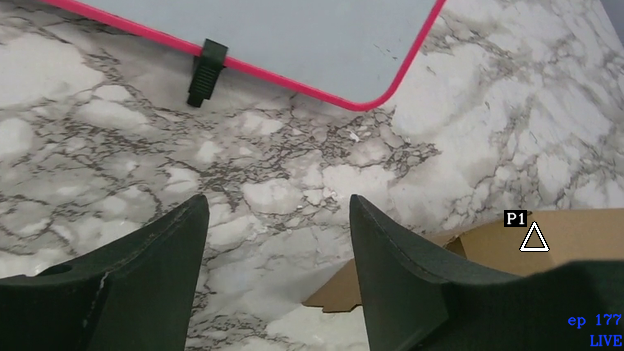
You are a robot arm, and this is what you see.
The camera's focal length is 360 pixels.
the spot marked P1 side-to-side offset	right 13 cm
